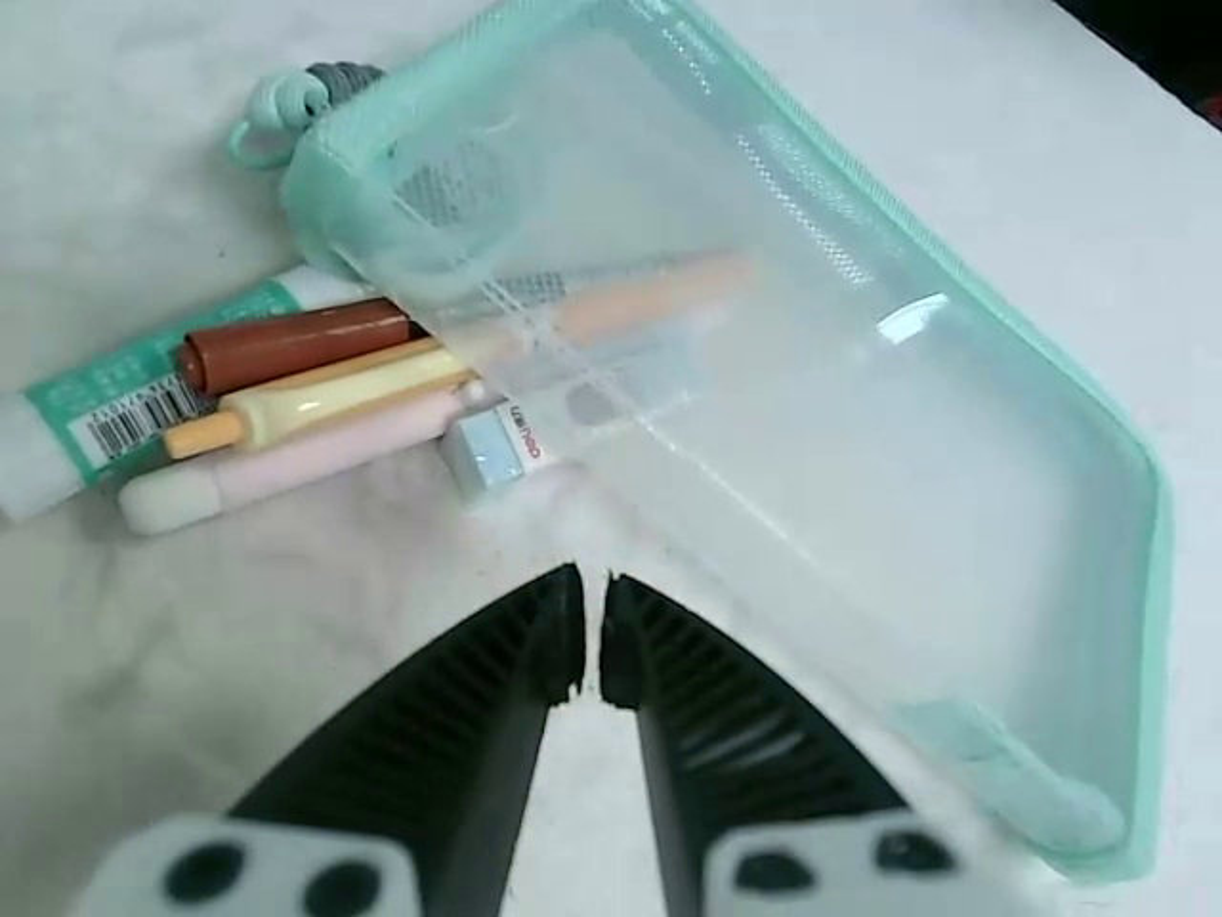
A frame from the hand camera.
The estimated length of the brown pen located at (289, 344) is four centimetres.
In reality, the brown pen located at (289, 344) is one centimetre wide.
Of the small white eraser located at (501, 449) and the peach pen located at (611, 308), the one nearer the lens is the small white eraser.
